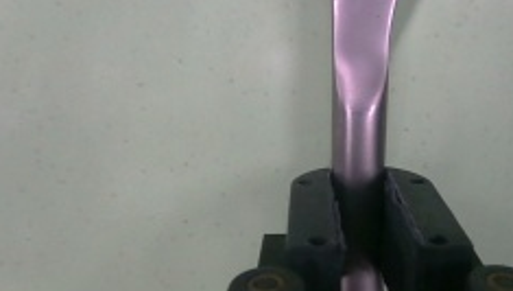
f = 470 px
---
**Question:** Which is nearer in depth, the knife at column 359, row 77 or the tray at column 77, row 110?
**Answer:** knife

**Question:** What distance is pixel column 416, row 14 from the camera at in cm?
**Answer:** 11.0

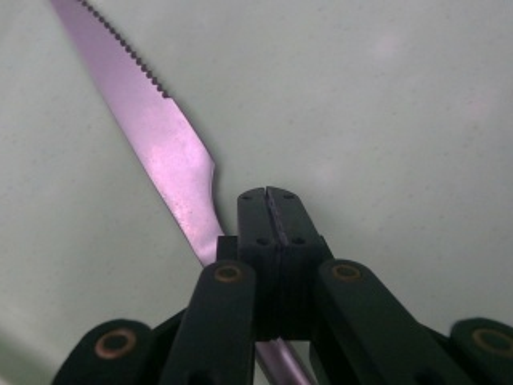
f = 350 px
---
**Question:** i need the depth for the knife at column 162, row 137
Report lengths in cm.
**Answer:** 10.6

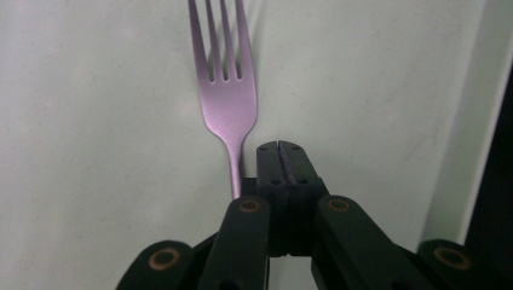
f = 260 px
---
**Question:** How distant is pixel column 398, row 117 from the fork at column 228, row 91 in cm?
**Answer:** 7.5

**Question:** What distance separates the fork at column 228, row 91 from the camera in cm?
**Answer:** 11.3

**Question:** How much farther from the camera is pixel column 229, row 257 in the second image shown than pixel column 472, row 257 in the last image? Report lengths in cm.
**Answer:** 2.6

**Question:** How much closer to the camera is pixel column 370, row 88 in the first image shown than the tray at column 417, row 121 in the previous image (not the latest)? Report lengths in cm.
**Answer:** 2.2

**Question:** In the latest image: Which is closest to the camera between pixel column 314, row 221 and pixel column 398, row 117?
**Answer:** pixel column 314, row 221

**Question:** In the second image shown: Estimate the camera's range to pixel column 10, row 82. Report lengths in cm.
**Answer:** 12.1

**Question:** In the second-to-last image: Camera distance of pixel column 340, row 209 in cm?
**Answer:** 10.9

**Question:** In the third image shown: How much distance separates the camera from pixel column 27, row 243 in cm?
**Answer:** 10.8

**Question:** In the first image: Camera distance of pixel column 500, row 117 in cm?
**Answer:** 11.0

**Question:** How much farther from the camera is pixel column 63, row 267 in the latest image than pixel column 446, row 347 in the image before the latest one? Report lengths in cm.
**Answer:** 4.9

